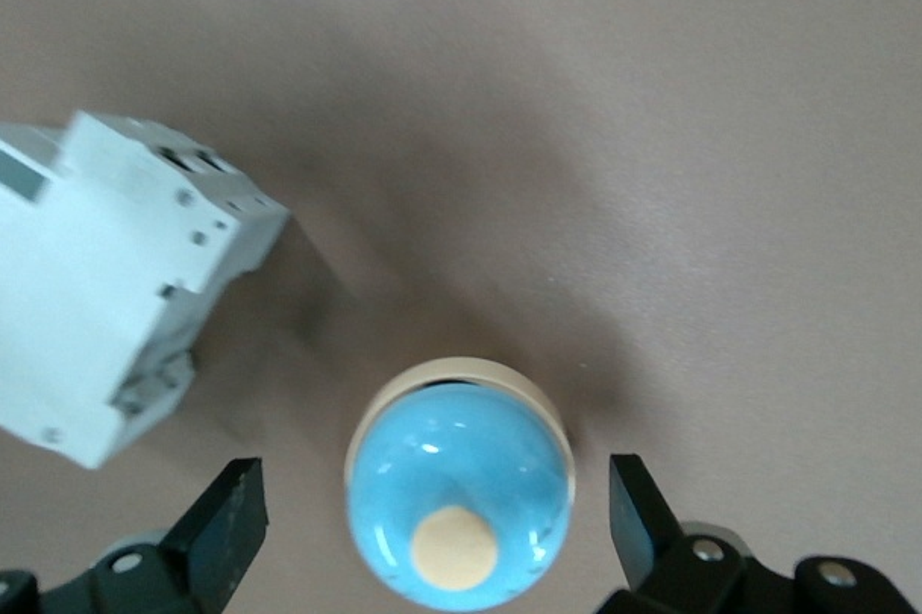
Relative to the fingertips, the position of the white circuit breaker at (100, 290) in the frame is higher.
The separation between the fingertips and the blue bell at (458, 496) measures 3cm.
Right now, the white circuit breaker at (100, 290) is 10cm from the gripper tips.
